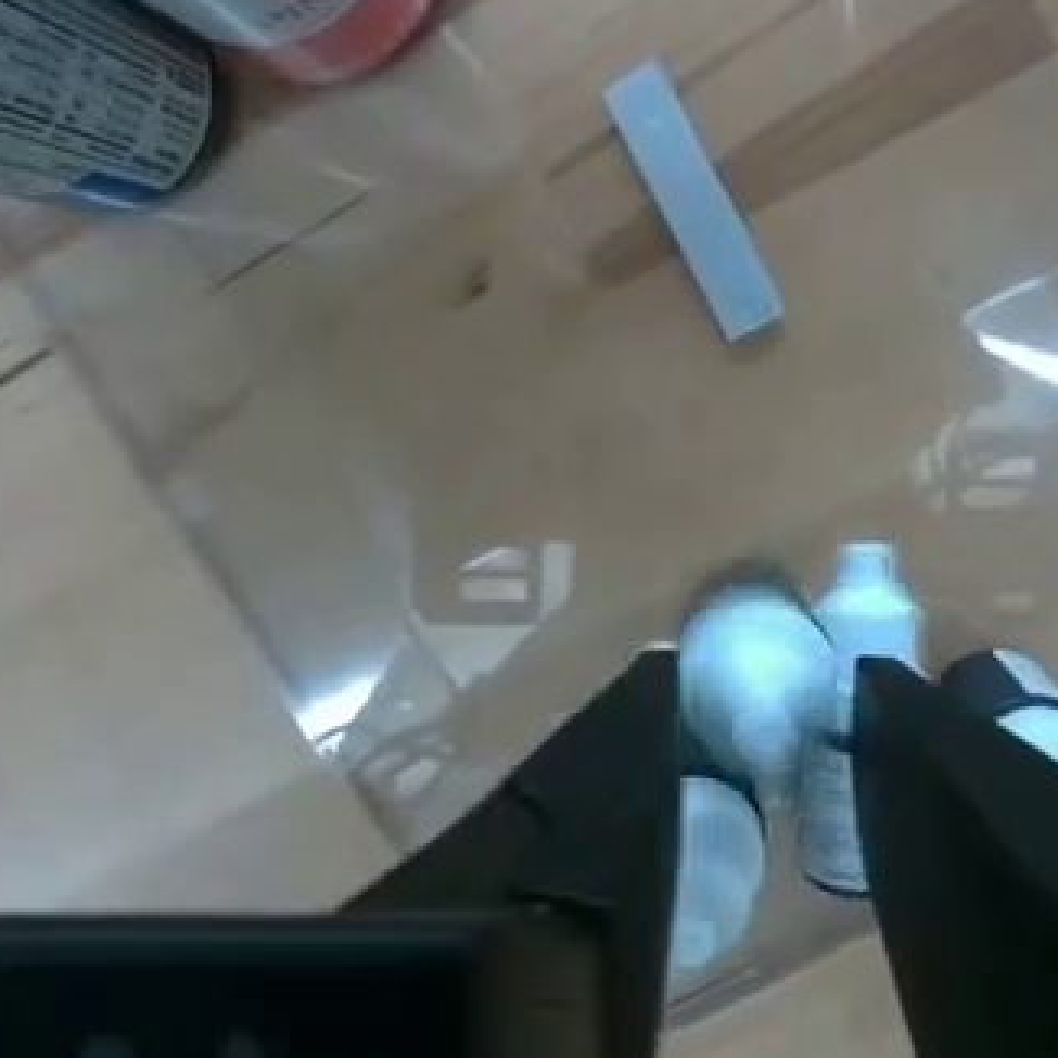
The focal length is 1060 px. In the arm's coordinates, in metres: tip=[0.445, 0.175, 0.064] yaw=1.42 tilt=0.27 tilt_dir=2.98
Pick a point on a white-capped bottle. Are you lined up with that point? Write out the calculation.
White-capped bottle: at (870, 616)
Where the gripper would land: (779, 689)
Offset right in the picture ~ 0.017 m
Offset up in the picture ~ 0.004 m
Picture right, in the arm's axes = (cos(yaw), sin(yaw)) = (cos(1.42), sin(1.42)) = (0.150, 0.989)
Picture up, in the arm's axes = (-sin(yaw), cos(yaw)) = (-0.989, 0.150)
Move = offset right * picture right + offset up * picture up = 0.017 * (0.150, 0.989) + 0.004 * (-0.989, 0.150) = (-0.001, 0.017) m
New position = tip + move = (0.445, 0.175) + (-0.001, 0.017) = (0.444, 0.192) m
Length of the move = sqrt((-0.001)**2 + 0.017**2) = 0.017 m
Lined up (within 0.02 m)? 0.017 < 0.02, so yes
